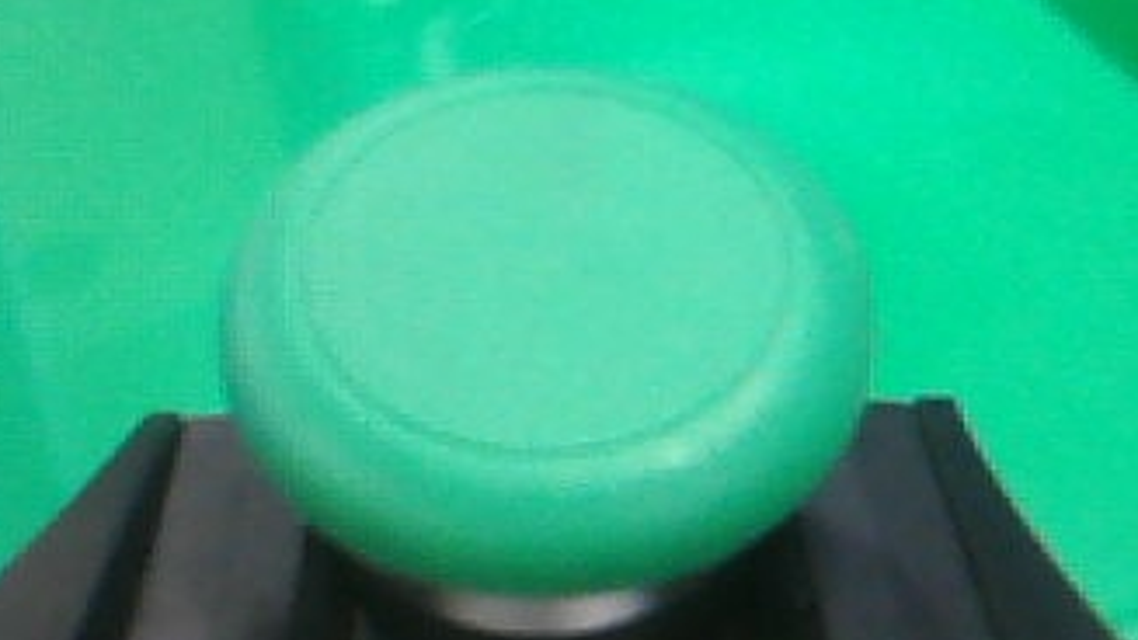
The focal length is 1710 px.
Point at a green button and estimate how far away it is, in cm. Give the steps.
Position in the image: (544, 318)
Endpoints: (227, 333), (868, 333)
Span in the image = 868 − 227 = 641 px
Physical span ≈ 3.4 cm
Depth = focal length × physical span ÷ span in the image = 1710 × 3.4 ÷ 641 = 9.1 cm
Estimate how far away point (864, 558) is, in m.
0.094
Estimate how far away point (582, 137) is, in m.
0.100
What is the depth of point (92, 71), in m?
0.365
